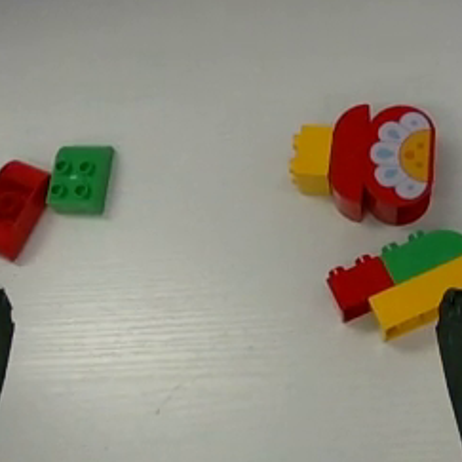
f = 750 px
The green brick at [80, 179] is approximately 0.04 m in width.
Out of the yellow brick at [405, 307] and the red lego at [12, 204], closest to the camera is the yellow brick.
In this image, the depth of the green brick at [80, 179] is roughly 0.47 m.
